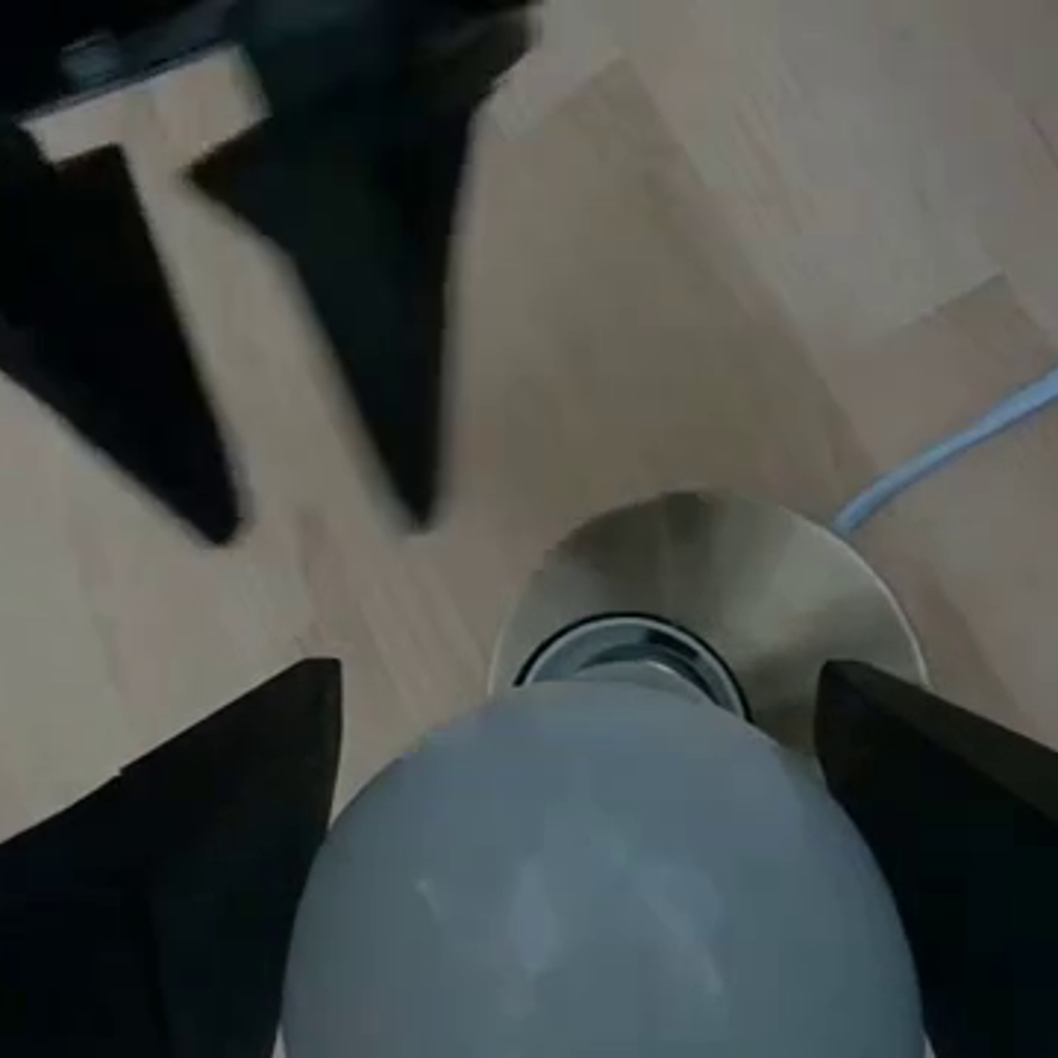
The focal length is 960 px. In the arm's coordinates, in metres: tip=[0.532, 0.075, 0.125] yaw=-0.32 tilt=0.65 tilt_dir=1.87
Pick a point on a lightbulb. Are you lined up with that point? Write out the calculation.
Lightbulb: pixel (601, 880)
Spot straight below the gripper: (592, 701)
Error right in the image: about 0.011 m
Error up in the image: about -0.014 m
Image right, in the arm's axes = (cos(yaw), sin(yaw)) = (cos(-0.32), sin(-0.32)) = (0.949, -0.315)
Image up, in the arm's axes = (-sin(yaw), cos(yaw)) = (0.315, 0.949)
Move = error right * image right + error up * image up = 0.011 * (0.949, -0.315) + (-0.014) * (0.315, 0.949) = (0.006, -0.017) m
Target = tip + move = (0.532, 0.075) + (0.006, -0.017) = (0.538, 0.058) m
Distance to move = sqrt(0.006^2 + (-0.017)^2) = 0.018 m
Lined up (within 0.02 m)? 0.018 < 0.02, so yes
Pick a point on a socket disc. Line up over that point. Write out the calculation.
Socket disc: pixel (709, 589)
Spot straight below the gripper: (592, 701)
Error right in the image: about -0.012 m, after correcting for the viewing angle (in raw pixels, the point is right of the landing spot)
Error up in the image: about 0.026 m
Image right, in the arm's axes = (cos(yaw), sin(yaw)) = (cos(-0.32), sin(-0.32)) = (0.949, -0.315)
Image up, in the arm's axes = (-sin(yaw), cos(yaw)) = (0.315, 0.949)
Move = error right * image right + error up * image up = -0.012 * (0.949, -0.315) + 0.026 * (0.315, 0.949) = (-0.003, 0.028) m
Target = tip + move = (0.532, 0.075) + (-0.003, 0.028) = (0.529, 0.103) m
Distance to move = sqrt((-0.003)^2 + 0.028^2) = 0.028 m
Lined up before the move (within 0.02 m)? 0.028 >= 0.02, so no
